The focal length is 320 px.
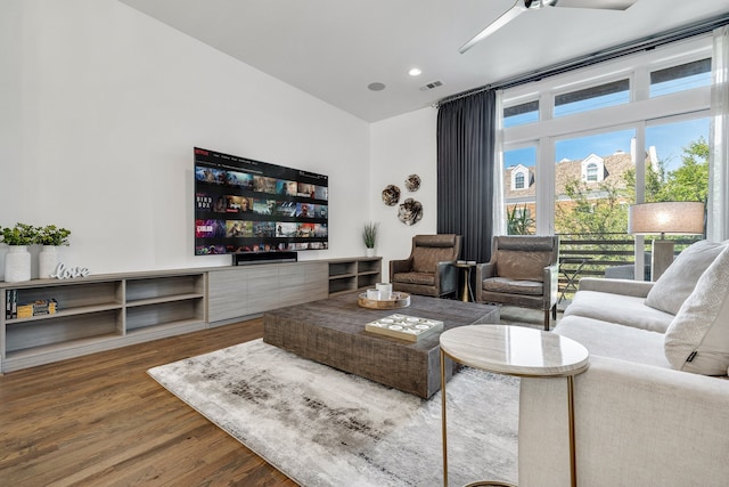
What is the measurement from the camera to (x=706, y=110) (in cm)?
328

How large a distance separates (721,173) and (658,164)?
0.55m

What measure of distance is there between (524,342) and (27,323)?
3367 mm

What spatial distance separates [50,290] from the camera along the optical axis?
252 centimetres

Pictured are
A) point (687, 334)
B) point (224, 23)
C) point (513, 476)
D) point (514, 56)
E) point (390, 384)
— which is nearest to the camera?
point (687, 334)

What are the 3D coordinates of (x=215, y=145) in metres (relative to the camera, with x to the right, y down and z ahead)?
(-1.66, -1.10, 3.57)

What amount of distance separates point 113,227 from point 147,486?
243 cm

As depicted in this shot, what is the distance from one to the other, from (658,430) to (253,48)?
429 cm

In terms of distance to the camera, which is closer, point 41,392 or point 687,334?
point 687,334

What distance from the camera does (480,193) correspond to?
4.48 metres

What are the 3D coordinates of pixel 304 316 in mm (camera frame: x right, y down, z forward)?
(-431, 525, 2305)

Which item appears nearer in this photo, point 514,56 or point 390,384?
point 390,384

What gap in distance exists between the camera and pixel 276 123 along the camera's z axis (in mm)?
4242

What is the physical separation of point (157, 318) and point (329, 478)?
2.68 metres

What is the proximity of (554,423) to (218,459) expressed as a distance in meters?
1.26

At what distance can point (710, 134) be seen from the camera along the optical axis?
317 cm

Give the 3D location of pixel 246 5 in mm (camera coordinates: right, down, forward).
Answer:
(-1064, -2149, 2887)

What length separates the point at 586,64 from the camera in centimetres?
377

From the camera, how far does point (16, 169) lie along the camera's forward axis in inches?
93.6

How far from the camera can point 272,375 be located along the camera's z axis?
6.75 ft

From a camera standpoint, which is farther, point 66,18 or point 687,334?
point 66,18

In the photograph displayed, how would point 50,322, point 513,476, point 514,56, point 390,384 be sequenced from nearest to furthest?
1. point 513,476
2. point 390,384
3. point 50,322
4. point 514,56

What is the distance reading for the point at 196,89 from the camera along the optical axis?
3.42 metres
